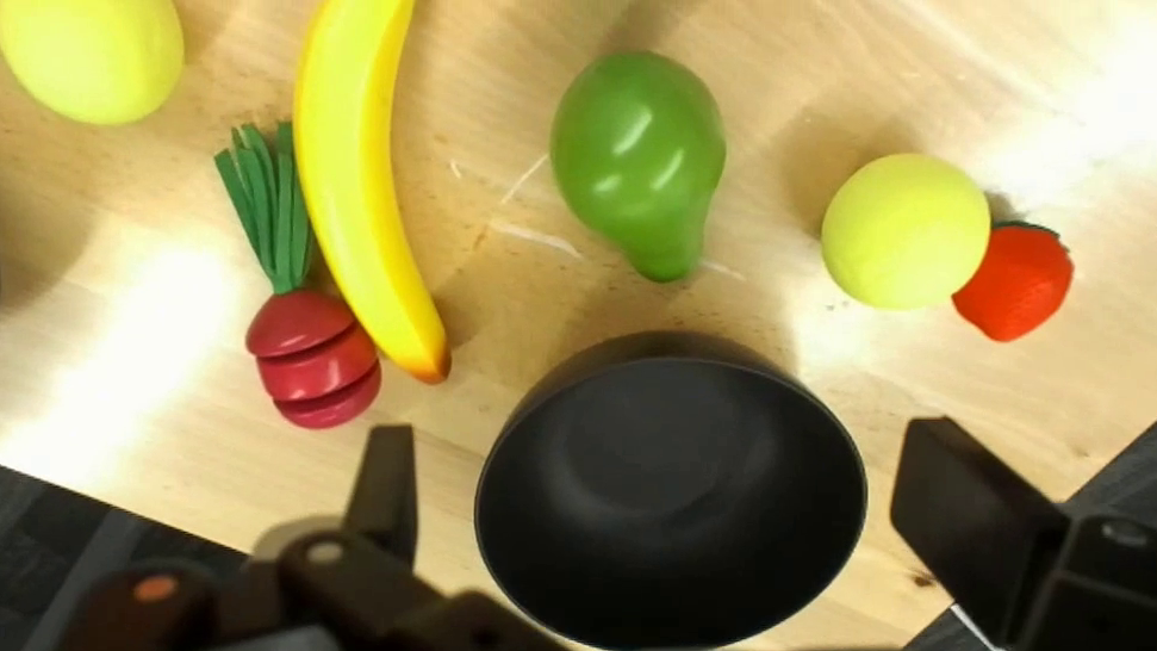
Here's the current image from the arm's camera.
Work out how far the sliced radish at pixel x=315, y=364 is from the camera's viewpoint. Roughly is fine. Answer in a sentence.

From the lens, the sliced radish at pixel x=315, y=364 is about 364 millimeters away.

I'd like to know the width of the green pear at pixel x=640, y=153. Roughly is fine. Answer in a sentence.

To fit around the green pear at pixel x=640, y=153, the fingers should spread 60 millimeters.

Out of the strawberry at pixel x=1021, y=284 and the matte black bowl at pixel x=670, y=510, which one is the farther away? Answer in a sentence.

Of the strawberry at pixel x=1021, y=284 and the matte black bowl at pixel x=670, y=510, the one sitting further away is the matte black bowl.

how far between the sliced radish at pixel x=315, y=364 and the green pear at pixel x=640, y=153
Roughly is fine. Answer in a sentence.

distance from the sliced radish at pixel x=315, y=364 to the green pear at pixel x=640, y=153 is roughly 160 millimeters

